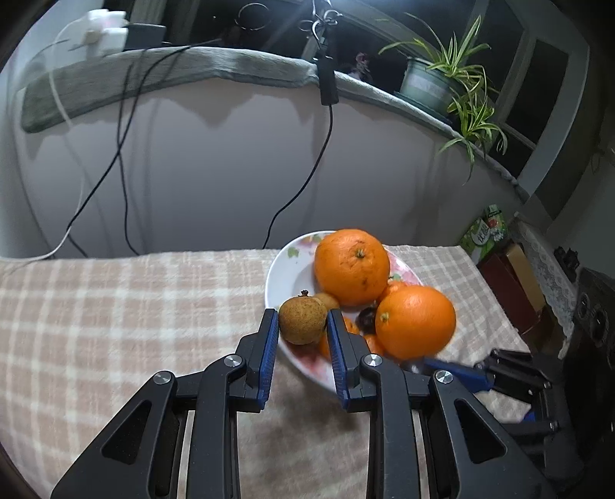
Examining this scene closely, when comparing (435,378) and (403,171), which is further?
(403,171)

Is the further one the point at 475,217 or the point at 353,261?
the point at 475,217

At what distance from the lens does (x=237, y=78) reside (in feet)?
0.69

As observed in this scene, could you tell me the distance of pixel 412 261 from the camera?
32.3 cm

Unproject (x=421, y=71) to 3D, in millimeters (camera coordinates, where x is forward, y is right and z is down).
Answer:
(332, 243, -379)

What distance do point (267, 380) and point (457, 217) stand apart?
2.475ft

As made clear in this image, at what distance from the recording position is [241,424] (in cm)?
13.3

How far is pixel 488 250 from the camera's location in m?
0.63

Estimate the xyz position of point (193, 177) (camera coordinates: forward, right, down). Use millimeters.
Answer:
(304, -159, -113)

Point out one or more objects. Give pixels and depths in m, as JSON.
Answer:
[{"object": "potted spider plant", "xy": [442, 77], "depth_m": 0.309}, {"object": "plate", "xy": [285, 269], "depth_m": 0.209}, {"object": "small brown longan", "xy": [302, 321], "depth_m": 0.115}, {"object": "sill", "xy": [192, 69], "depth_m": 0.183}]

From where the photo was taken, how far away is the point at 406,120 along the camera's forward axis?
12.93 inches

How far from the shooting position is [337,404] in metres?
0.16

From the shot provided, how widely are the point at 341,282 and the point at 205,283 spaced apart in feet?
0.40

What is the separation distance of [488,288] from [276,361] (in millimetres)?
404

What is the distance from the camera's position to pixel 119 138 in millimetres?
212

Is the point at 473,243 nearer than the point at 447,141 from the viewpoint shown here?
No

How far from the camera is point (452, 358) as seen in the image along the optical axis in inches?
8.57

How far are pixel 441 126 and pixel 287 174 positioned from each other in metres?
0.31
